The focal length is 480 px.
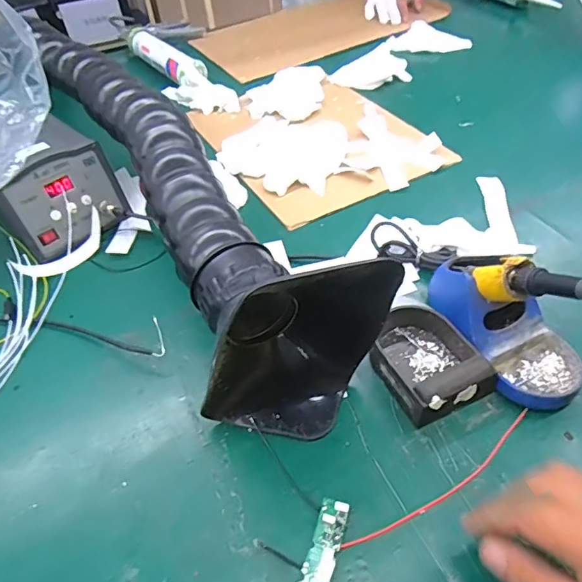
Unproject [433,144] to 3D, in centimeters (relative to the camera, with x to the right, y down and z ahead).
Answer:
(19.1, -19.7, 65.1)

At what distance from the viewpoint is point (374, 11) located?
0.98m

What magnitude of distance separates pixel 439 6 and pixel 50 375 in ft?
3.31

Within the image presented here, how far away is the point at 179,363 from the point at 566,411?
337 mm

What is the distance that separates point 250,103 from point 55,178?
0.35 meters

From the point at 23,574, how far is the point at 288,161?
521mm

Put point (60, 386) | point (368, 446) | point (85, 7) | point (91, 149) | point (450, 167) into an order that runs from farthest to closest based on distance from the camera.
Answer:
point (85, 7), point (450, 167), point (91, 149), point (60, 386), point (368, 446)

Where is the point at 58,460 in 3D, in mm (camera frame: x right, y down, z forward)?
(-191, 139, 396)

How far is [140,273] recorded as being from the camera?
54.0cm

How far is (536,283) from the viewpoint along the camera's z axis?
1.208 feet

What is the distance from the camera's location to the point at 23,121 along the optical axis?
554mm

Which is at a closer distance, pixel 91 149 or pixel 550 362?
pixel 550 362

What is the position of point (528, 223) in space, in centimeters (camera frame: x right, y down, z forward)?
(27.3, -7.8, 55.7)

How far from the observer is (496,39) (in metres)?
0.95

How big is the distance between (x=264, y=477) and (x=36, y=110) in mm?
477

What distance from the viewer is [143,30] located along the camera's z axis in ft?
3.08

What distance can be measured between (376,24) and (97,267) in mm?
777

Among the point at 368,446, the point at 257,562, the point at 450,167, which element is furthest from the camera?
the point at 450,167

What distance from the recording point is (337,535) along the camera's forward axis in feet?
1.10

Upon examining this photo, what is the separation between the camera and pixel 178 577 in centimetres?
33.1

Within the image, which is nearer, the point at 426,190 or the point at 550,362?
the point at 550,362

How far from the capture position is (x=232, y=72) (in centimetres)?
87.9

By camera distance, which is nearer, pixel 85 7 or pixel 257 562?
pixel 257 562
